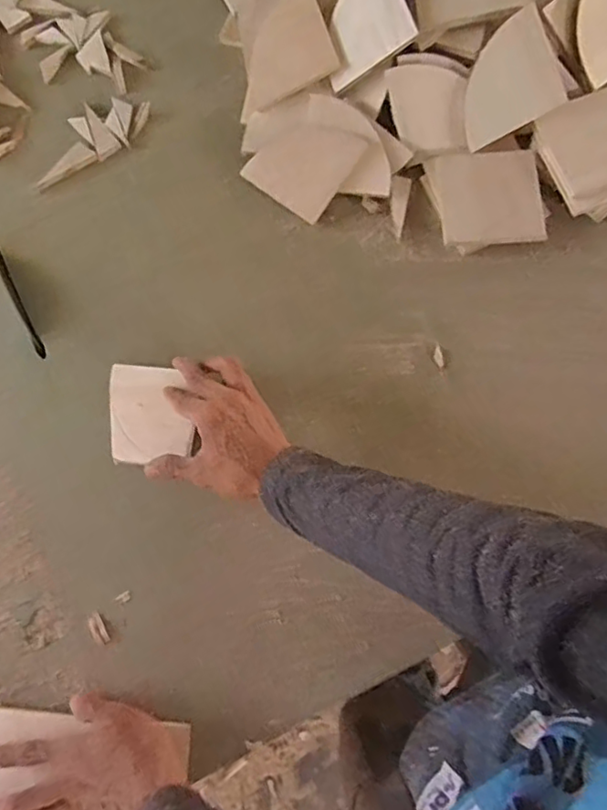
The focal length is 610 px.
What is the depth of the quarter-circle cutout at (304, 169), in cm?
66.8
